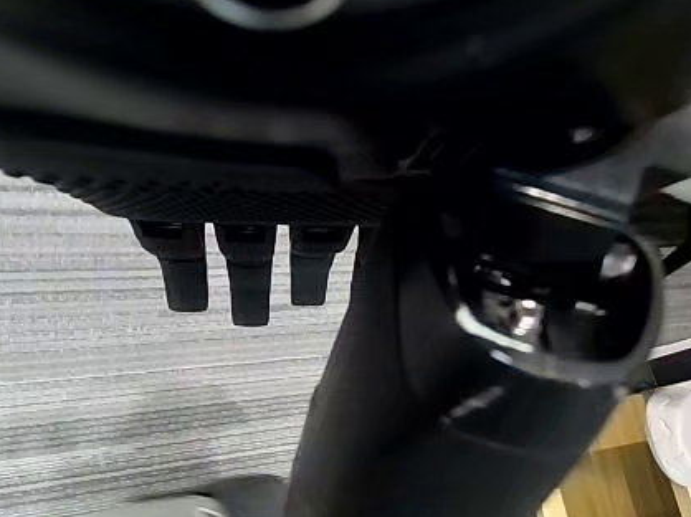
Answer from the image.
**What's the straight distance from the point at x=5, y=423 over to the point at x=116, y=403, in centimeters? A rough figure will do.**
11cm.

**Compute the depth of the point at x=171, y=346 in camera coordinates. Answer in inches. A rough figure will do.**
22in.

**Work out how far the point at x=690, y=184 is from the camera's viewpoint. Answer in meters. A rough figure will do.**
0.80m.

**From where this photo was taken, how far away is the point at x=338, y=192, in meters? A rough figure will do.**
0.07m.

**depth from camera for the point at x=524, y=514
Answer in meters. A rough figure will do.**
0.06m.

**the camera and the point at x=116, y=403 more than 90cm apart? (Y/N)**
N.

